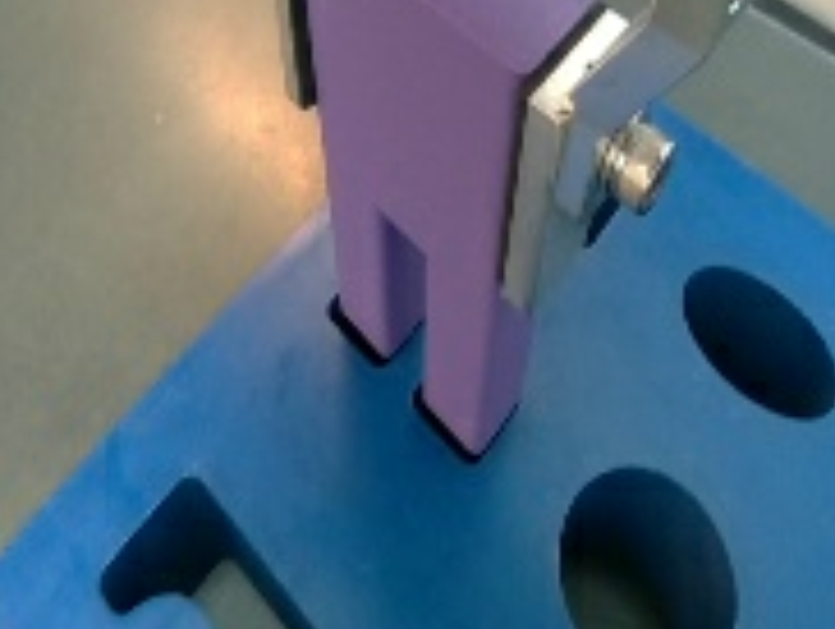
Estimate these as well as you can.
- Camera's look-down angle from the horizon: 57°
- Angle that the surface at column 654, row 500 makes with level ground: 89°
